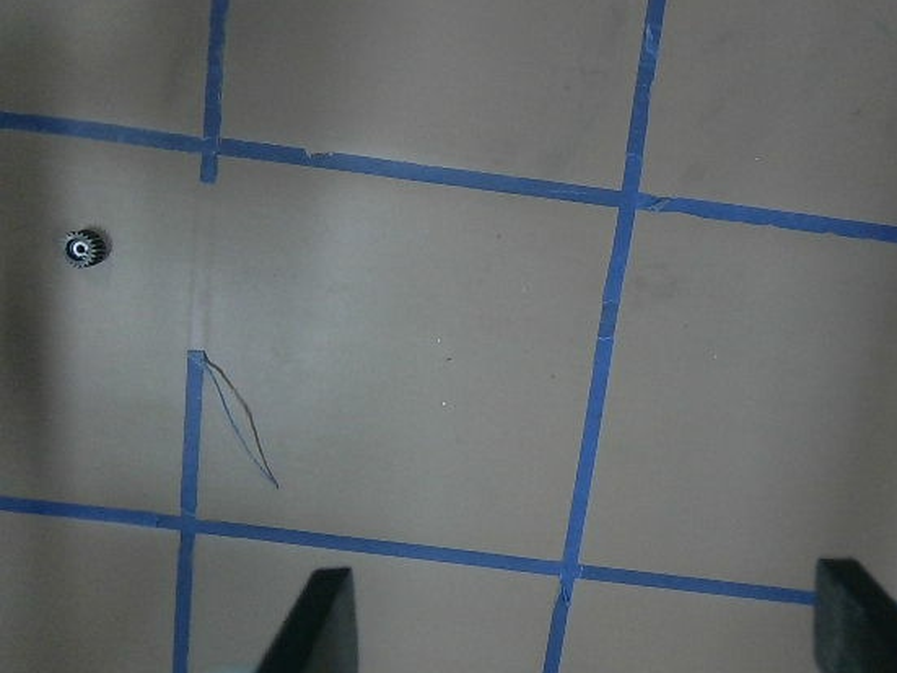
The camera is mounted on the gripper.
Is the separation between the small black toothed bearing gear at pixel (85, 246) and the tool tip below 210mm? Return a boolean. False
